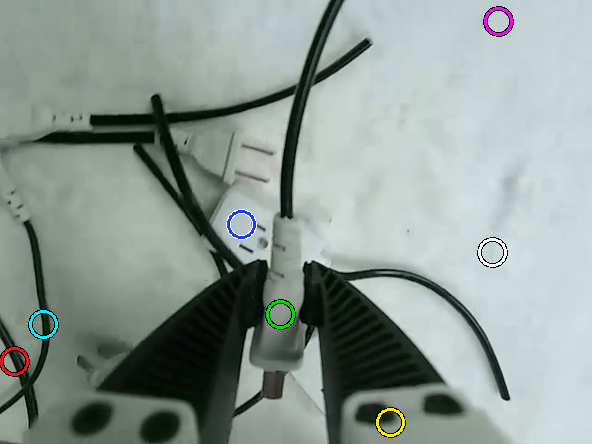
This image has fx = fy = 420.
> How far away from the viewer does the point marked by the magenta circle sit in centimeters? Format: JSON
{"result_cm": 16.8}
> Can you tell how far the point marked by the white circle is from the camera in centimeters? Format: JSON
{"result_cm": 19.6}
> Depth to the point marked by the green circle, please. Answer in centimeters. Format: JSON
{"result_cm": 12.9}
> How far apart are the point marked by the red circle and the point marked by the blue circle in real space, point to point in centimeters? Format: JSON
{"result_cm": 15.1}
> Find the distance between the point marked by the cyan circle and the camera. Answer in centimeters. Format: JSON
{"result_cm": 21.3}
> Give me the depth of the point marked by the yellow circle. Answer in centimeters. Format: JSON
{"result_cm": 7.4}
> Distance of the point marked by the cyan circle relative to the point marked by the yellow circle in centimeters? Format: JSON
{"result_cm": 20.4}
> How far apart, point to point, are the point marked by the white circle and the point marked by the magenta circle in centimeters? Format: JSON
{"result_cm": 10.0}
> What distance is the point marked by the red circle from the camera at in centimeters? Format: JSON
{"result_cm": 21.9}
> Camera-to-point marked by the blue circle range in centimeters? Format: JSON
{"result_cm": 17.7}
